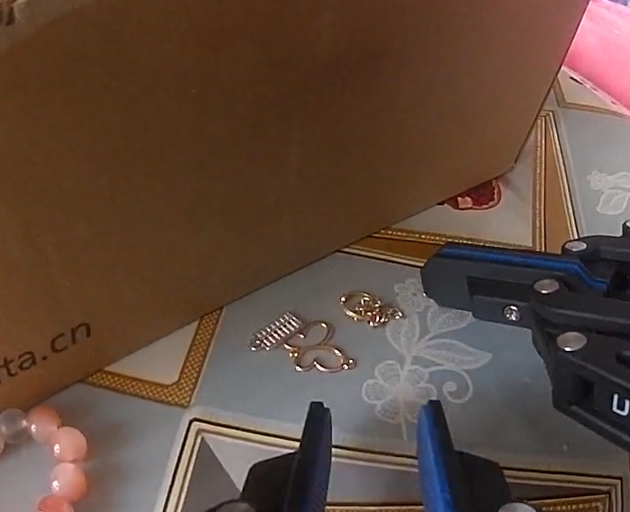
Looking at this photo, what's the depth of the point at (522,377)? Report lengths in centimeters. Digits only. 15.7
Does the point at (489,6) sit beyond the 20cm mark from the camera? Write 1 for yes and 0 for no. 0
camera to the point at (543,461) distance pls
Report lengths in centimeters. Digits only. 13.6
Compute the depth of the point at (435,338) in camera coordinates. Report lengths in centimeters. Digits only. 16.5
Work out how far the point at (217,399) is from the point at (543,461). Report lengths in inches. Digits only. 4.0
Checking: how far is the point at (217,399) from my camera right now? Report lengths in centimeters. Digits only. 14.1
